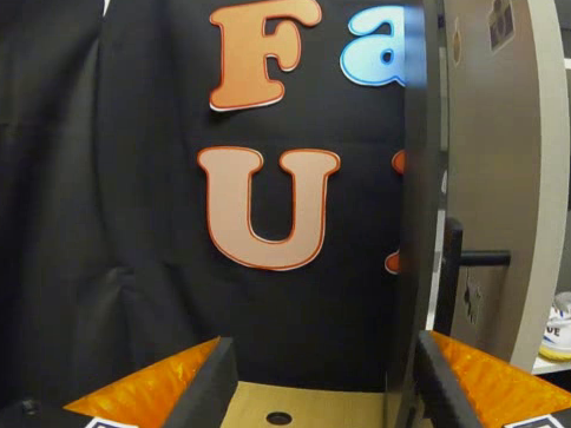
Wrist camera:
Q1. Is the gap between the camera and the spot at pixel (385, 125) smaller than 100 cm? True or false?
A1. true

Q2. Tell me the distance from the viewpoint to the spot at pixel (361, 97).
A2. ~73.7 cm

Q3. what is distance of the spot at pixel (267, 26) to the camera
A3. ~75.8 cm

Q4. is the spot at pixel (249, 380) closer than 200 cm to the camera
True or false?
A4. true

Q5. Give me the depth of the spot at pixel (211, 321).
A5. ~88.2 cm

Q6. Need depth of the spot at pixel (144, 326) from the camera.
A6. ~89.3 cm

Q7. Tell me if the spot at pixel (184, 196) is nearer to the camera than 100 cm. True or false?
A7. true

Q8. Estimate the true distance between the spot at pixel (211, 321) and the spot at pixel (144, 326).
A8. ~18.7 cm

